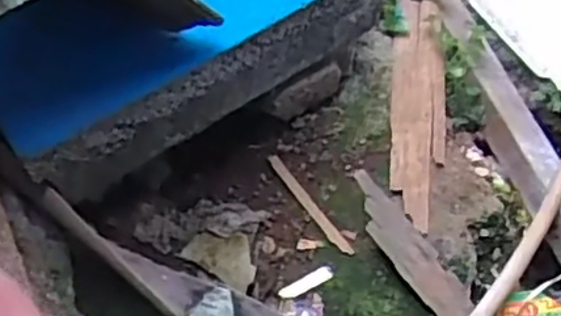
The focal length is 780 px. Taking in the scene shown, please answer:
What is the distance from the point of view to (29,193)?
29.82 inches

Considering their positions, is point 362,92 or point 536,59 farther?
point 536,59

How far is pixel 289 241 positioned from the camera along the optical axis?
0.804 metres

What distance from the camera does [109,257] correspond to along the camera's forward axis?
74.2 cm

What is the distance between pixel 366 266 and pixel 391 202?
7.0 centimetres

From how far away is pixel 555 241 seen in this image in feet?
2.637

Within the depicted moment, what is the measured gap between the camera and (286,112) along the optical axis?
33.82 inches

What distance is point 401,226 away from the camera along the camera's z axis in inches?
30.62

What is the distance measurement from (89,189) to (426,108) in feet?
1.212

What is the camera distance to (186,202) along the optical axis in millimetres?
845

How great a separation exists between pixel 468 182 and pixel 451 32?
8.70 inches

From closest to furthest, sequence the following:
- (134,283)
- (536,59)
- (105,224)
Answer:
(134,283) < (105,224) < (536,59)

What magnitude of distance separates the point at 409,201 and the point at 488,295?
12.6 centimetres

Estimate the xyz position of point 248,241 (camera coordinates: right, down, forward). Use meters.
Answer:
(-0.032, 0.086, 0.796)

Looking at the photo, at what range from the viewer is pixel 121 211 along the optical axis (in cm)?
82.7

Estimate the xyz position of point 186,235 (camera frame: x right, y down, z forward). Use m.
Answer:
(-0.097, 0.081, 0.819)

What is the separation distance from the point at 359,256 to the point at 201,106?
8.56 inches

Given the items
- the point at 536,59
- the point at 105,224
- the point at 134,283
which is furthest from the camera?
the point at 536,59

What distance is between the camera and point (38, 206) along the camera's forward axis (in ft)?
2.520

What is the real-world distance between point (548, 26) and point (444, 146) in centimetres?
39.1

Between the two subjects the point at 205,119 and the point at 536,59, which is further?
the point at 536,59

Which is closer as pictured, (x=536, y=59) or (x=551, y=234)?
(x=551, y=234)

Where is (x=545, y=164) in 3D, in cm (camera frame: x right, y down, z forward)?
(30.1, 0.7, 85.6)
